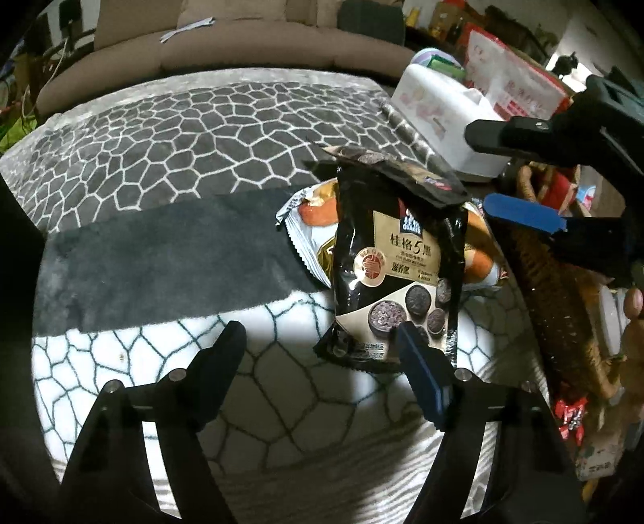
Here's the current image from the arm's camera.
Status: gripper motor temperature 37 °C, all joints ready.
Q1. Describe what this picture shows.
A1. A robot gripper or hand-held gripper is over a table with a grey and white patterned cover, where a black snack packet lies on top of another packet, with a brown sofa behind.

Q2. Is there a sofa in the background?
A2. Yes, there is a brown sofa behind the table.

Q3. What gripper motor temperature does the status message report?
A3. 37 °C

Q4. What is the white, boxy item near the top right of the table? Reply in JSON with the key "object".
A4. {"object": "tissue box"}

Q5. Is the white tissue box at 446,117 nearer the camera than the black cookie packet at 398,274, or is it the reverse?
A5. The black cookie packet.

